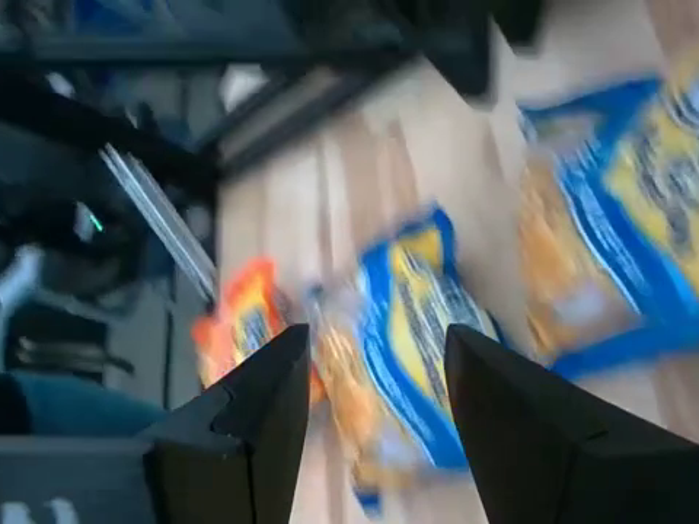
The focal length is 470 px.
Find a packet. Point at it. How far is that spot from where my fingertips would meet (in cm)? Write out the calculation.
Where the fingertips would meet: at (380, 343), depth ≈ 10.9 cm
Packet: at (385, 315), depth ≈ 24.6 cm
Forward = object depth - fingertip depth = 24.6 - 10.9 = 13.7 cm
Right of the fingertips ≈ 1.6 cm
Down from the fingertips ≈ 0.8 cm
Distance = √(forward² + right² + down²) = √(13.7² + 1.6² + 0.8²) = 13.8 cm
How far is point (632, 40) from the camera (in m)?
0.222
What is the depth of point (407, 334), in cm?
23.5
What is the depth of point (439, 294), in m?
0.231
